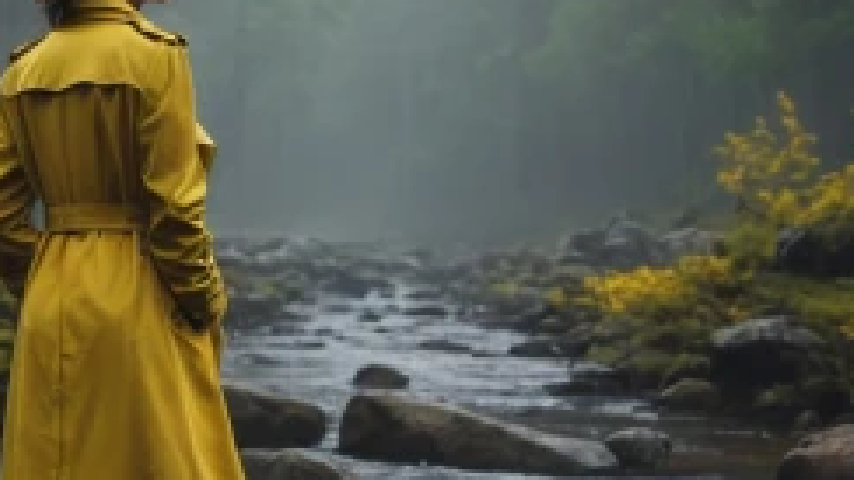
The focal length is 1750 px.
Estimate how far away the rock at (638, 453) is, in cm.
995.7
